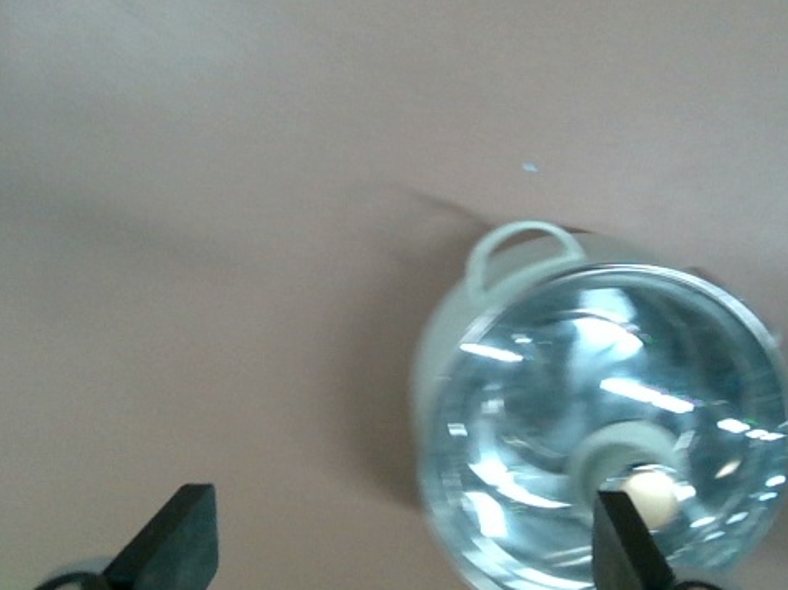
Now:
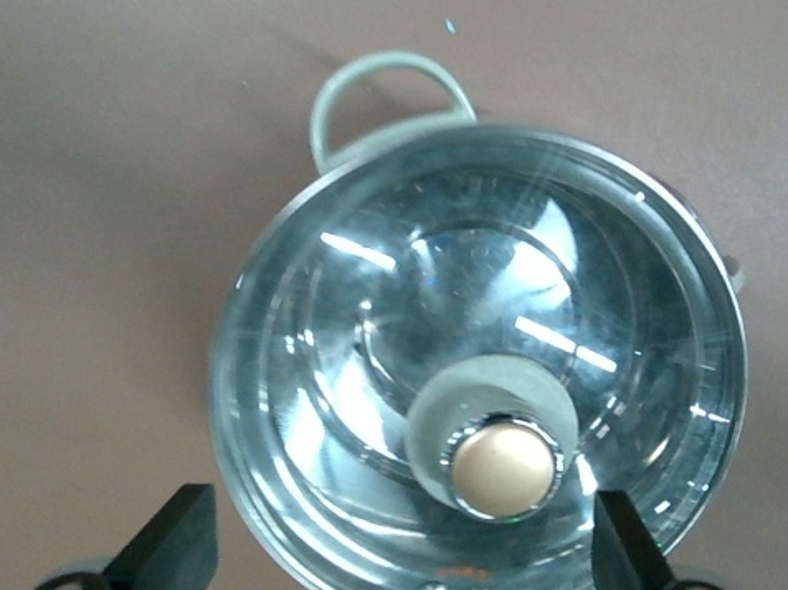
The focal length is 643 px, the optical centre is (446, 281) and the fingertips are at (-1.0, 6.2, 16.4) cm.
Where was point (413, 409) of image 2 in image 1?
[570, 467]
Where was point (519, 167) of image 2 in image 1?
[617, 287]
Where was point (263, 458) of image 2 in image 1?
[468, 526]
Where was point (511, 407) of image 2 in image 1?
[640, 456]
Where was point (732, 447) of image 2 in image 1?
out of view
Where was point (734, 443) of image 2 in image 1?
out of view
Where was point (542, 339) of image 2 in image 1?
[644, 402]
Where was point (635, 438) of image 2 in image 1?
[708, 461]
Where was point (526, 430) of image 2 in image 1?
[653, 471]
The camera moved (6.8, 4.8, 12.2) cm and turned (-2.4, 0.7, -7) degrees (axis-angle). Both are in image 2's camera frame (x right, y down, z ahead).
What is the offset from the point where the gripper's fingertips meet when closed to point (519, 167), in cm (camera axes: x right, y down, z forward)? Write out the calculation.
Same point in image 1: (617, 287)
Lens distortion: small
Corrected for the turn = (617, 287) rotated by (2.4, -0.7, 7) degrees = (608, 280)
Disparity in y = 280 - 167 = 113 px
Pixels from centre = 280 - 281 = -1 px
Depth = (focal length * move down - pixels from centre * move ahead) / disparity = (643 * 4.8 - (-1) * 12.2) / 113 = (3086.4 - (-12.2)) / 113 = 3098.6 / 113 = 27.4 cm
Right of the camera = (x - centre x) * depth / focal length = (519 - 446) * 27.4 / 643 = 3.1 cm
Down from the camera = (y - centre y) * depth / focal length = (167 - 281) * 27.4 / 643 = -4.9 cm
Offset = (right, down, depth) - fingertips = (3.1, -4.9, 27.4) - (-1.0, 6.2, 16.4) = (4.1, -11.1, 11.0) cm
Between the fingers? no
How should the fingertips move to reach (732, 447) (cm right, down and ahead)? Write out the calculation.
Same point in image 1: out of view, so can't triangulate
Estimated depth ≈ 29.5 cm
Right of the camera ≈ 13.3 cm
Down from the camera ≈ 7.7 cm
Offset = (right, down, depth) - fingertips = (13.3, 7.7, 29.5) - (-1.0, 6.2, 16.4) = (14.3, 1.5, 13.1) cm
Between the fingers? no
